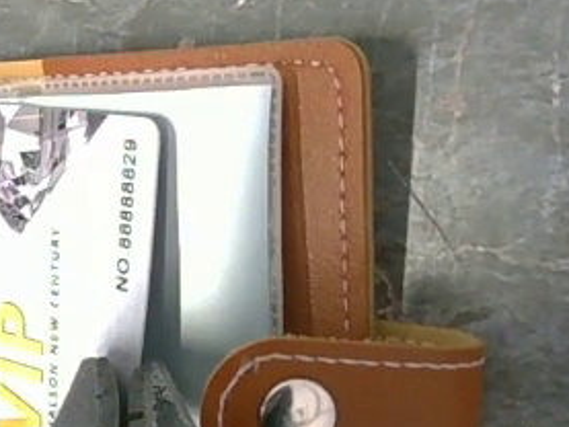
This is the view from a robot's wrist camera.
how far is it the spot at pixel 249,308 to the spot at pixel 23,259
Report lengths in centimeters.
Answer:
I get 4.5cm.
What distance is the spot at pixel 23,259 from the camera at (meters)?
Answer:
Approximately 0.154m.
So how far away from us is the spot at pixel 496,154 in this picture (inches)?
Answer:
Roughly 5.0in.
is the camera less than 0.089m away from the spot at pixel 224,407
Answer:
No.
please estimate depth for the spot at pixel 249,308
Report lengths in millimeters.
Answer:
Close to 138mm.
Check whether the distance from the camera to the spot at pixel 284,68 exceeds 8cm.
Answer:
Yes.
